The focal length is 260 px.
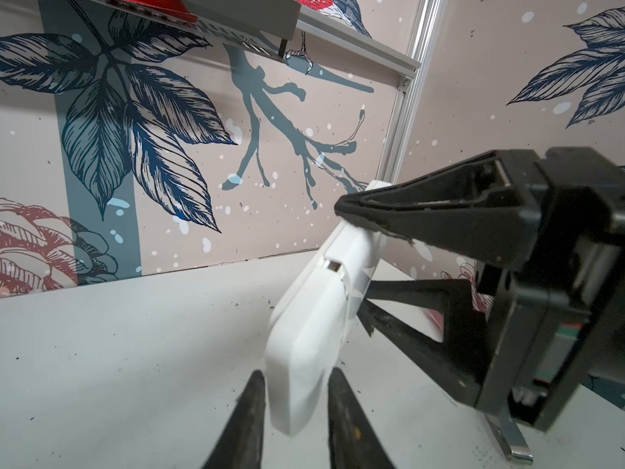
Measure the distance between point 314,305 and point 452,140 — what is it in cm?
61.7

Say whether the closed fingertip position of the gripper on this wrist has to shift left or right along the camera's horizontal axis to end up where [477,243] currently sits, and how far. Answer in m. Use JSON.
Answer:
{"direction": "right", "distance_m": 0.064}

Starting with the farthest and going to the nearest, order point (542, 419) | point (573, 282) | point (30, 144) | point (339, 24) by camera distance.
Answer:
point (339, 24)
point (30, 144)
point (542, 419)
point (573, 282)

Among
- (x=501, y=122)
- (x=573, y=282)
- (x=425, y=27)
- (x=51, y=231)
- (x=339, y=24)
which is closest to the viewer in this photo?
(x=573, y=282)

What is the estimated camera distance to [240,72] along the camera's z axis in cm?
43.9

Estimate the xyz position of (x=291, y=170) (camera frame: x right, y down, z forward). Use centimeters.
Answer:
(-4.7, -13.1, 56.9)

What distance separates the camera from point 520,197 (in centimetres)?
9.1

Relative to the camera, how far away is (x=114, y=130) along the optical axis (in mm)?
365

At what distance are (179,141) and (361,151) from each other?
16.59 inches

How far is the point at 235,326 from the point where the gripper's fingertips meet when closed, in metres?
0.294

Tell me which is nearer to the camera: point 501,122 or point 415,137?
point 501,122

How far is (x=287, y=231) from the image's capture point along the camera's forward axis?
0.619 metres

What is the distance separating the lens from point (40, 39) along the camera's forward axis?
292 mm

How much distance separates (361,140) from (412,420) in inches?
21.03

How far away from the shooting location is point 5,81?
0.286 m

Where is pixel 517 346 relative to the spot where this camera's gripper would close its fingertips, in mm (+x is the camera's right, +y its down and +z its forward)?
(83, -10, 10)

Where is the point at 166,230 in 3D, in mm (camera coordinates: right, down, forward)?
(-262, -8, 454)

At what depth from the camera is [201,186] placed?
467 mm

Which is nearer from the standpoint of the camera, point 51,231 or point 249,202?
point 51,231

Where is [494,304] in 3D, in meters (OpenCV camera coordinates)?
(0.078, 0.028, 0.121)

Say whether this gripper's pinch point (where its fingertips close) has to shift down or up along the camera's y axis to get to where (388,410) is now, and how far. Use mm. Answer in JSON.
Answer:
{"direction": "down", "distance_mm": 133}

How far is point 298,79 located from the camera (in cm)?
50.2

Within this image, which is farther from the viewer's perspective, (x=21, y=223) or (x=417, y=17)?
(x=417, y=17)

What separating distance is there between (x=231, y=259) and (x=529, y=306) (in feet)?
1.695

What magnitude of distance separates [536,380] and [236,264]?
0.462 metres

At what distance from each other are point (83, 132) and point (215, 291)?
11.19 inches

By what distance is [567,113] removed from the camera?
444 millimetres
